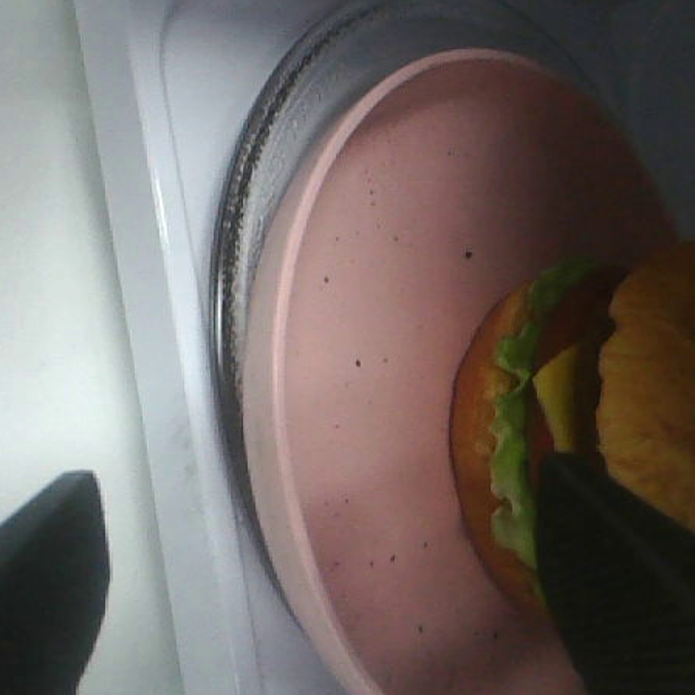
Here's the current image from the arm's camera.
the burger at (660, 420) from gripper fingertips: 0.11 meters
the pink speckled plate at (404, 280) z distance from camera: 0.23 meters
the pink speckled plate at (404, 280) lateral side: right
